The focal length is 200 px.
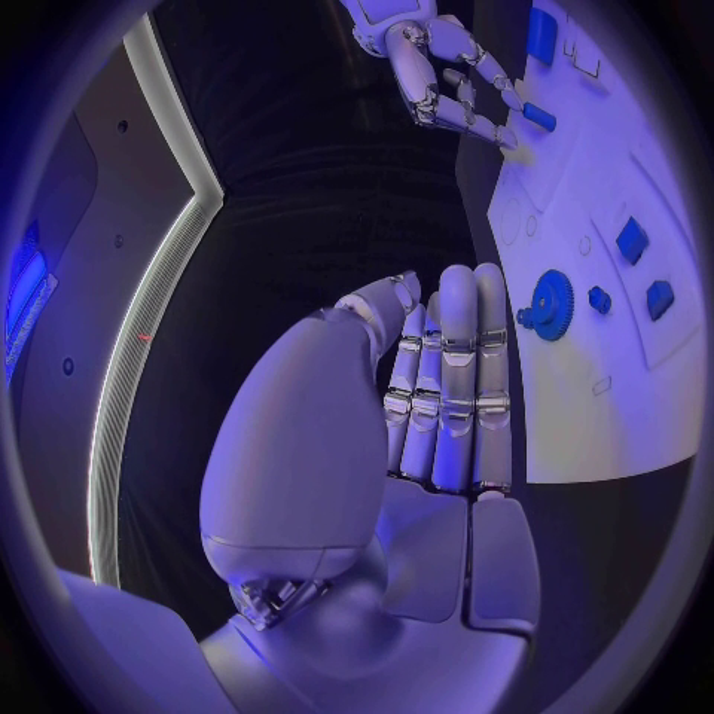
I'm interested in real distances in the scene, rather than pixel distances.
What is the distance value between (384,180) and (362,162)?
228 millimetres

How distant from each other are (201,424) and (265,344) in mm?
463

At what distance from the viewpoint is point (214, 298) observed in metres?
0.951

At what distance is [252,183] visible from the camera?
4.026 feet

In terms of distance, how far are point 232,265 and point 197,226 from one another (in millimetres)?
707

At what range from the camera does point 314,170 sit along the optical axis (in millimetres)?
1094

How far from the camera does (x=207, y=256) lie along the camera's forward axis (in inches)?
42.82

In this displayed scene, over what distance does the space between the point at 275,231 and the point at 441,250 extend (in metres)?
0.875

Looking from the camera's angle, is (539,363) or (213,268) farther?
(213,268)

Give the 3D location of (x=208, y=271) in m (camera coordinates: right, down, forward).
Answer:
(-0.971, -0.441, 1.035)

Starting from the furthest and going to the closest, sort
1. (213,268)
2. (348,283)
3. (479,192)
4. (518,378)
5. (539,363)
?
1. (213,268)
2. (348,283)
3. (479,192)
4. (518,378)
5. (539,363)

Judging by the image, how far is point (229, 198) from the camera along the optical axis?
1256 mm

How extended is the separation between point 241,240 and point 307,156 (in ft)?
2.039

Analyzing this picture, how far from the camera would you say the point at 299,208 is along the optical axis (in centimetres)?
100.9

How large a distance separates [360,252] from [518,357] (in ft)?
2.474

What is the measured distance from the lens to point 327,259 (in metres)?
0.868

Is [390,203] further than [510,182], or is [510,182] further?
[390,203]

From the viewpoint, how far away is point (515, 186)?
0.208 meters

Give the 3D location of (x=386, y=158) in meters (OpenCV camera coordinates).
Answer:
(0.158, -0.960, 0.982)

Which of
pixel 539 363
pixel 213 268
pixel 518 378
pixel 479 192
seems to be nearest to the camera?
pixel 539 363

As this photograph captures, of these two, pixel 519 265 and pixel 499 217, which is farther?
pixel 499 217

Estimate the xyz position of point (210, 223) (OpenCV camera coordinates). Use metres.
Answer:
(-1.197, -0.855, 1.213)

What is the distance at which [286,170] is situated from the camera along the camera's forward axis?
3.719ft
